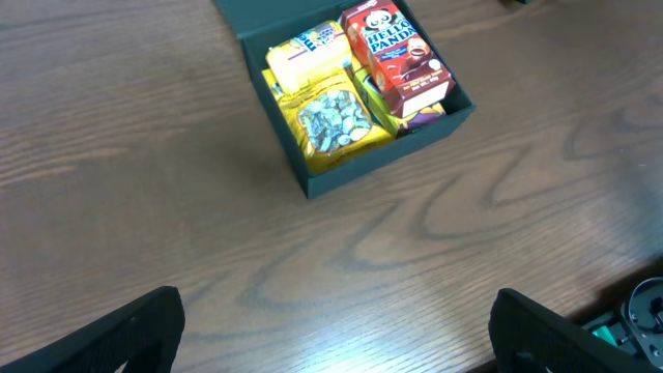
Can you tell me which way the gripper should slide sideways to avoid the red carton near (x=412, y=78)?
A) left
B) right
A)

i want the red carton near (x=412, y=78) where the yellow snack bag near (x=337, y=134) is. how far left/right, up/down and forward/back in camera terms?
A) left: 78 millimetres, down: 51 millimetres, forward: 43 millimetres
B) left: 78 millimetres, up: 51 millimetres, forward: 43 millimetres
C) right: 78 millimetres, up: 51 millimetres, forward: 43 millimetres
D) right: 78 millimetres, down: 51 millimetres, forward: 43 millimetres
A)

